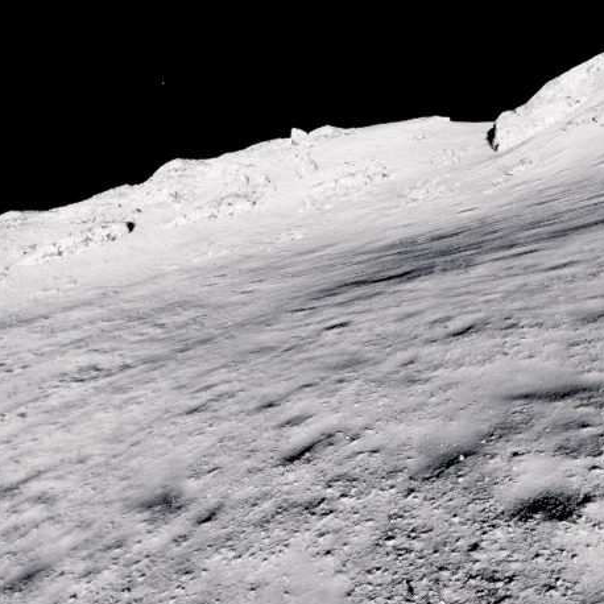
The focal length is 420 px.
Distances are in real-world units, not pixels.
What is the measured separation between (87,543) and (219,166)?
65468 mm

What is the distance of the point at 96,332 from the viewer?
919 inches

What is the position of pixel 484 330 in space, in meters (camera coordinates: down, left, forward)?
(0.53, -3.43, 7.82)

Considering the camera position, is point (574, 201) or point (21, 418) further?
point (574, 201)

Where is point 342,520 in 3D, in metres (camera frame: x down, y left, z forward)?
(2.32, -0.43, 4.45)

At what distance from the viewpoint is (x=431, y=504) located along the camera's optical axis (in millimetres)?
4150

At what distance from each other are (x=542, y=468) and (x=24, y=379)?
2039 cm

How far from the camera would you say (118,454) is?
8.82 m

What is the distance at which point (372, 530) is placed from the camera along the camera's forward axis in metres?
4.15

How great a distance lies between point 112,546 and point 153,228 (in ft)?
167

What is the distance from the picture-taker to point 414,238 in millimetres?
26581

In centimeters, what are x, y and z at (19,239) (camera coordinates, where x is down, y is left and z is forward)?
(-797, 3600, 5483)

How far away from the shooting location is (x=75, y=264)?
4718cm

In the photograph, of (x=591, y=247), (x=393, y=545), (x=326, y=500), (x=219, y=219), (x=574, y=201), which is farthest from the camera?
(x=219, y=219)

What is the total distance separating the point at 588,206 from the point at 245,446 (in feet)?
70.4

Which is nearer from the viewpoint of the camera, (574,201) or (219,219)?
(574,201)

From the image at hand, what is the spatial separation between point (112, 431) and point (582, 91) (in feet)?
180

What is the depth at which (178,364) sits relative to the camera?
43.9 feet

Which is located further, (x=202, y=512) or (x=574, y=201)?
(x=574, y=201)

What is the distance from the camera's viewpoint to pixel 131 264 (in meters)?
44.8

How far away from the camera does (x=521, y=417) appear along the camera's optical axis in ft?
16.1

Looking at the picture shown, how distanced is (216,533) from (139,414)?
20.2 feet

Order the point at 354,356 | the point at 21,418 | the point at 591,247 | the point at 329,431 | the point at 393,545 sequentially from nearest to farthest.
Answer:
the point at 393,545
the point at 329,431
the point at 354,356
the point at 591,247
the point at 21,418
